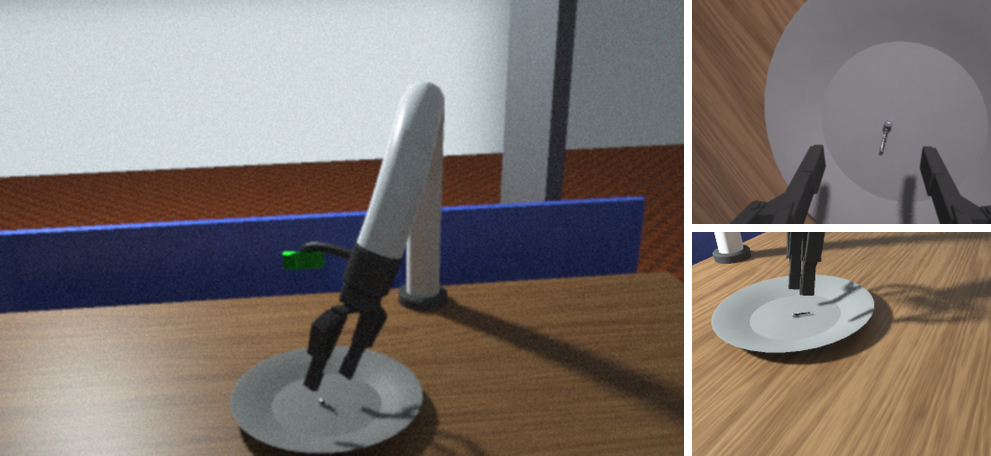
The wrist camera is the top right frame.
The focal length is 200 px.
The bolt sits 4 centimetres from the gripper's fingertips.
